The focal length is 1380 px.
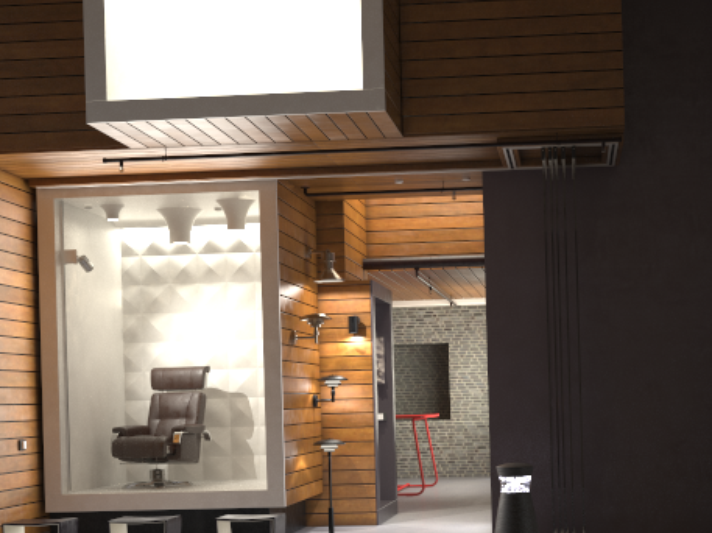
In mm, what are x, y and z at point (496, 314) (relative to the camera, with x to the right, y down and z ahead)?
(1148, 387, 11263)

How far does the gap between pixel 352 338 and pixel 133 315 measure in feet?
6.92

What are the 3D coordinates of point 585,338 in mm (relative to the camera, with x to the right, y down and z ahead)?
(1863, 585, 11127)

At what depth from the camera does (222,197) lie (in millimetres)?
11848

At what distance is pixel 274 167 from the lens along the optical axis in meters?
11.3

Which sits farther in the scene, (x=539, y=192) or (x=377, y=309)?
(x=377, y=309)

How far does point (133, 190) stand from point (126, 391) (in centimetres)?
242

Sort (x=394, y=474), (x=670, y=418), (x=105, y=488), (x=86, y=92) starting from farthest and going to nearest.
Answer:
(x=394, y=474)
(x=105, y=488)
(x=670, y=418)
(x=86, y=92)

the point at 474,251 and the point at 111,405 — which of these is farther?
the point at 474,251

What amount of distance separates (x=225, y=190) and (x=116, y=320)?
227cm

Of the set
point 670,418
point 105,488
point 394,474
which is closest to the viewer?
point 670,418

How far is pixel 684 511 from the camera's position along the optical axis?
35.7 ft

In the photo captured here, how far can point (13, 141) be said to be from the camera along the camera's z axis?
1054 centimetres

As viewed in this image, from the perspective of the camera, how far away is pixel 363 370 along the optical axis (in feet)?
42.7

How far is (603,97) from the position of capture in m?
9.88

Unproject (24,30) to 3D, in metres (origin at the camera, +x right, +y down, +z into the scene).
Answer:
(-2.42, -1.71, 10.60)

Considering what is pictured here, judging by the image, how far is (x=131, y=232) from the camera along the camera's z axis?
528 inches

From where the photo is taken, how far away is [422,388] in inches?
852

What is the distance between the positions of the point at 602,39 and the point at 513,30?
64 centimetres

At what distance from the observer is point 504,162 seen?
1085cm

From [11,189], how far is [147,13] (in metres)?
1.97

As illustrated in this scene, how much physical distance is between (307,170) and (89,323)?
2603mm

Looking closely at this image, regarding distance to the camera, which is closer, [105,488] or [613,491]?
[613,491]
